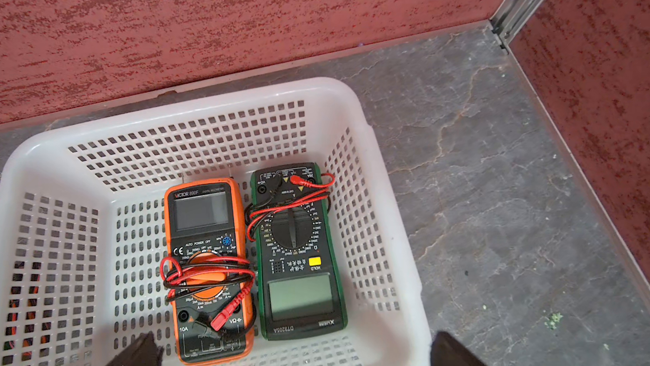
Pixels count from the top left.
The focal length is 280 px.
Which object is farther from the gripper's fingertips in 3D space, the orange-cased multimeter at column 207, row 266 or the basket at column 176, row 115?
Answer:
The basket
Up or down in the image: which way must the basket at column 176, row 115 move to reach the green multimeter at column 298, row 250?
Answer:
Down
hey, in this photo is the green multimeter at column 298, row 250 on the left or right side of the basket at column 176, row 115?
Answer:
Right
